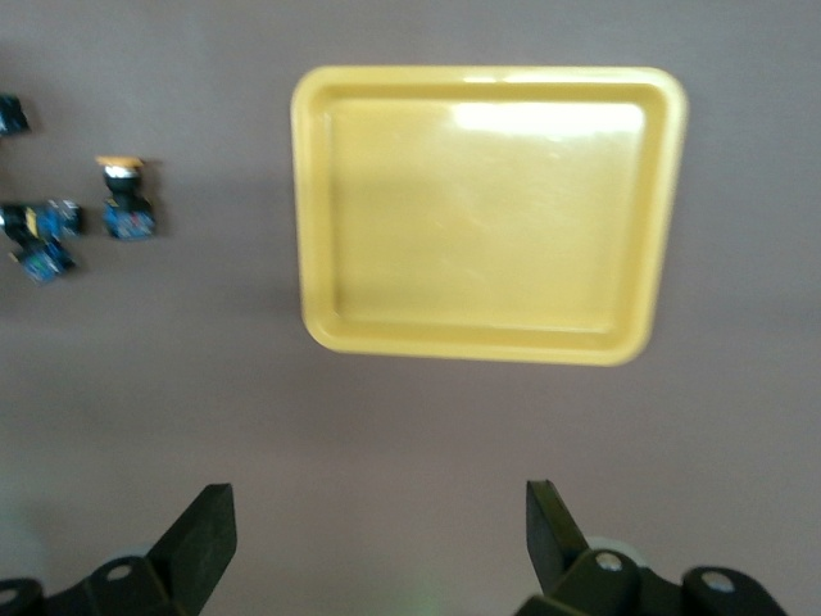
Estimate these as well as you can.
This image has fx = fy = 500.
In which direction and by how much should the end effector translate sideways to align with the yellow tray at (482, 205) in centimetres? Round it. Say it as you would aloud.
right eight centimetres
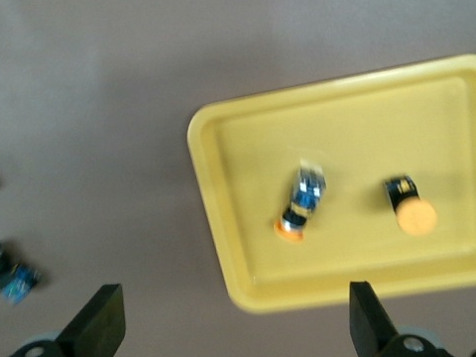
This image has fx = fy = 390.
In which direction and by how much should the end effector translate sideways to align with the yellow tray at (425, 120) in centimetres? Round it. Say it as you would aloud.
right nineteen centimetres
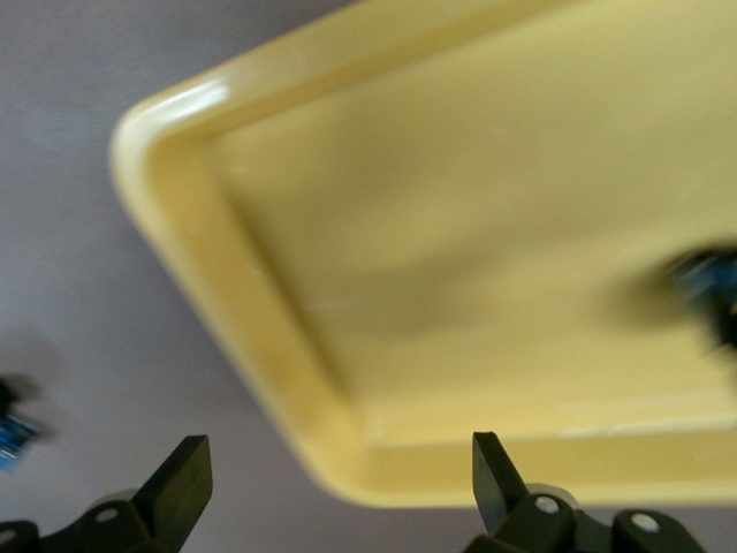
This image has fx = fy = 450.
In which direction and by how much should the end effector translate sideways to align with the yellow tray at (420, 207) in centimetres? Round it. Say it as you would aloud.
right three centimetres
